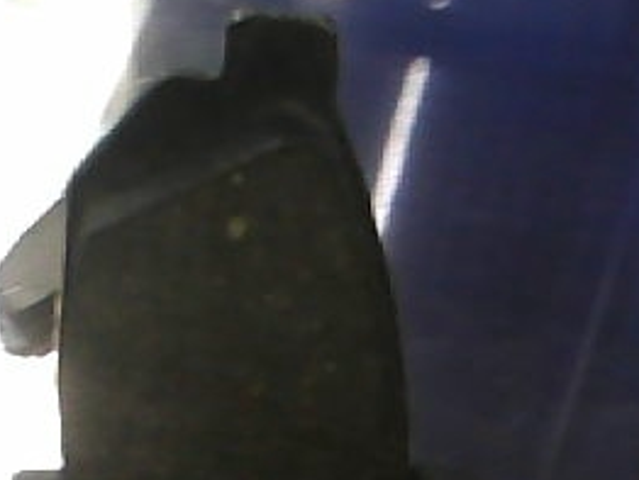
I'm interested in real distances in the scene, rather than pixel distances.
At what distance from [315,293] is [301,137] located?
14mm

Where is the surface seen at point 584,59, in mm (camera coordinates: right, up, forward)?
(108, 74, 504)

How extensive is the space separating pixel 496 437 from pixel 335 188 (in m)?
0.27

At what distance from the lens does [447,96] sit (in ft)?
1.60

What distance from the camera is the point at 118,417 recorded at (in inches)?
4.39

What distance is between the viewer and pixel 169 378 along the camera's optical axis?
11.2 cm

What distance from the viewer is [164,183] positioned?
0.11 metres

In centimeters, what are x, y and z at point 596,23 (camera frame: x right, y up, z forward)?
(11.7, 9.2, 52.2)

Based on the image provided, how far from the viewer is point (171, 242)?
11.0cm

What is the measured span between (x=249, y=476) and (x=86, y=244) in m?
0.03

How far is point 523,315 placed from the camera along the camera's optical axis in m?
0.40

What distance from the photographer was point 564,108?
18.93 inches

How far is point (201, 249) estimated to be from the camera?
0.362 ft

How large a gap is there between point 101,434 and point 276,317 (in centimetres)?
2.0

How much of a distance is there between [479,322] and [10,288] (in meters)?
0.16

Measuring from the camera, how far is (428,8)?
0.53 m

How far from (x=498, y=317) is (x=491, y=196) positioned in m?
0.06

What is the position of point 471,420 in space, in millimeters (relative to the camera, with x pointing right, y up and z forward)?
(46, -55, 372)
